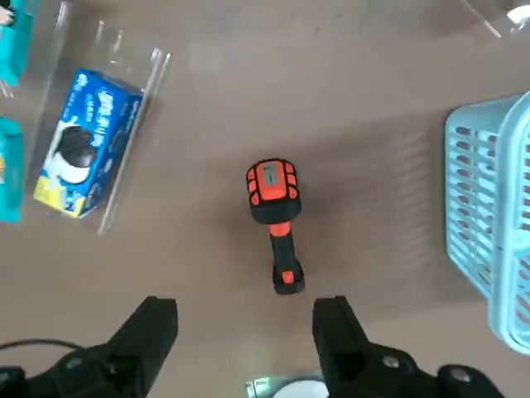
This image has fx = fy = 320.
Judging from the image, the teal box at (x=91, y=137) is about 18.1 centimetres long.
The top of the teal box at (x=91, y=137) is 8.8 centimetres above the table.
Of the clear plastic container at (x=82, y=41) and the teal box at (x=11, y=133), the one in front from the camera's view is the teal box.
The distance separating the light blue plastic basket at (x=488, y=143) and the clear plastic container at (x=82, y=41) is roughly 52.3 centimetres.
